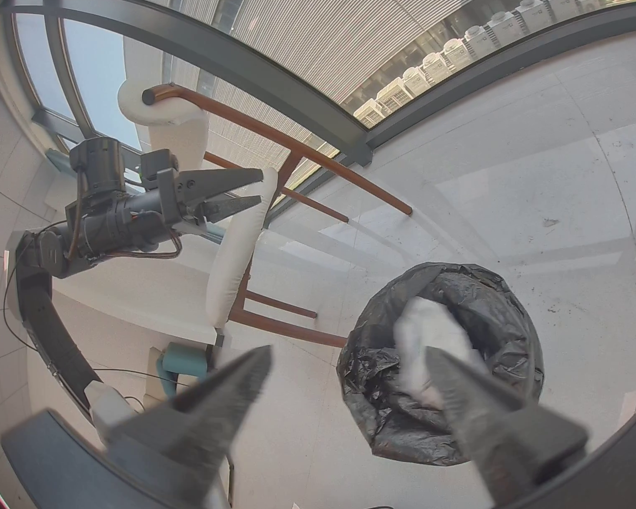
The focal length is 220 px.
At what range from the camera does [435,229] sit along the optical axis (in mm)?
521

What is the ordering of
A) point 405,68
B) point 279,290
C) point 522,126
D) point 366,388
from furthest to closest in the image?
point 279,290 > point 405,68 > point 522,126 > point 366,388

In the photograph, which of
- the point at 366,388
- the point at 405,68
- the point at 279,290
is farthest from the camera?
the point at 279,290

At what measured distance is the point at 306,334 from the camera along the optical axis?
17.94 inches

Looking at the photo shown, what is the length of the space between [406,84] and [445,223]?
1.954 feet

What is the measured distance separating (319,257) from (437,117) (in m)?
0.796

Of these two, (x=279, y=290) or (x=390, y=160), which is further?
(x=279, y=290)

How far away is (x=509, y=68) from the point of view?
344 millimetres

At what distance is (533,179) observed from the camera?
0.998 feet

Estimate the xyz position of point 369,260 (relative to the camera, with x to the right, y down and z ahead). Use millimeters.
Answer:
(178, 21, 728)

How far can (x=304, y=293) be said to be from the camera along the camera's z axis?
1.095 meters

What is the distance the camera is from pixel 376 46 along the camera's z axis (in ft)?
1.766

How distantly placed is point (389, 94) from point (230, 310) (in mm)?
939

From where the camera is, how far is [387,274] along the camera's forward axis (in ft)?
2.082

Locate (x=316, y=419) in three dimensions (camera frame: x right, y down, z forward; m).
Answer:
(-0.022, 0.629, 0.714)

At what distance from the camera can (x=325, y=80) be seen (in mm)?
745

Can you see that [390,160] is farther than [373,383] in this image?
Yes

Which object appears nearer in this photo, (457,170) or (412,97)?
(457,170)

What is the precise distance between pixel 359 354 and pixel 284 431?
940 mm

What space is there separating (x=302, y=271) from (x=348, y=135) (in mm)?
728

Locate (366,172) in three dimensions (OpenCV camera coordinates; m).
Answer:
(0.216, -0.378, 0.933)

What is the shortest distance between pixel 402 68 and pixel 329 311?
981 mm

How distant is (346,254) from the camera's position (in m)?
0.870
